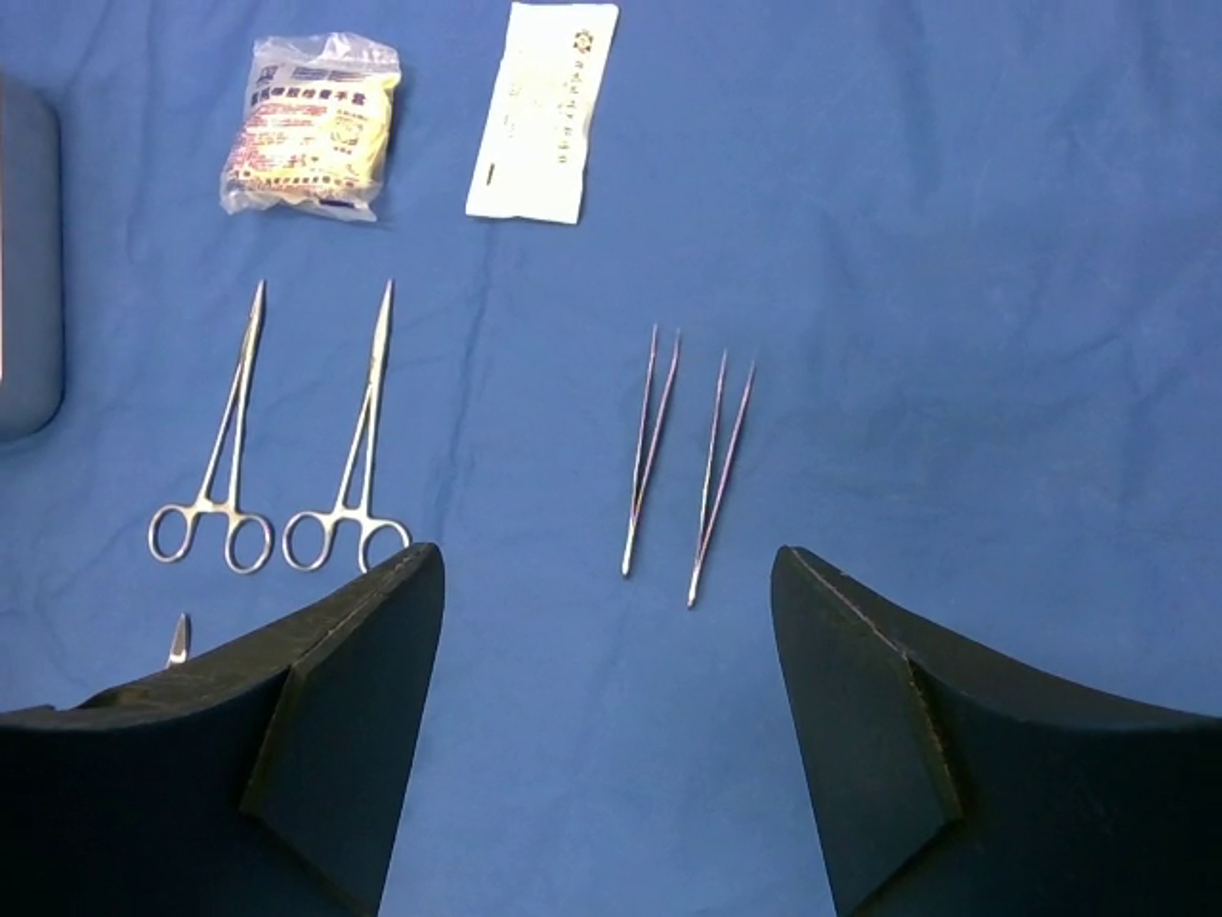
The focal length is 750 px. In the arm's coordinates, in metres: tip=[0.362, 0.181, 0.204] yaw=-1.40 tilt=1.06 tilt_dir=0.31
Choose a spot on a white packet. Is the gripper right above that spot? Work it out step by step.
White packet: pixel (527, 176)
Where the gripper would land: (701, 571)
Gap right in the picture ≈ -0.086 m
Gap up in the picture ≈ 0.203 m
Picture right, in the arm's axes = (cos(yaw), sin(yaw)) = (cos(-1.40), sin(-1.40)) = (0.170, -0.985)
Picture up, in the arm's axes = (-sin(yaw), cos(yaw)) = (0.985, 0.170)
Move = gap right × picture right + gap up × picture up = -0.086 × (0.170, -0.985) + 0.203 × (0.985, 0.170) = (0.185, 0.119) m
Goal = tip + move = (0.362, 0.181) + (0.185, 0.119) = (0.547, 0.300) m
Length of the move = √(0.185² + 0.119²) = 0.220 m
Lined up (within 0.02 m)? 0.220 ≥ 0.02, so no
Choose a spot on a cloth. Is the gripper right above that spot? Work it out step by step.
Cloth: pixel (936, 209)
Where the gripper would land: (701, 571)
Gap right in the picture ≈ 0.112 m
Gap up in the picture ≈ 0.165 m
Picture right, in the arm's axes = (cos(yaw), sin(yaw)) = (cos(-1.40), sin(-1.40)) = (0.170, -0.985)
Picture up, in the arm's axes = (-sin(yaw), cos(yaw)) = (0.985, 0.170)
Move = gap right × picture right + gap up × picture up = 0.112 × (0.170, -0.985) + 0.165 × (0.985, 0.170) = (0.182, -0.082) m
Goal = tip + move = (0.362, 0.181) + (0.182, -0.082) = (0.544, 0.099) m
Length of the move = √(0.182² + (-0.082)²) = 0.200 m
Lined up (within 0.02 m)? 0.200 ≥ 0.02, so no
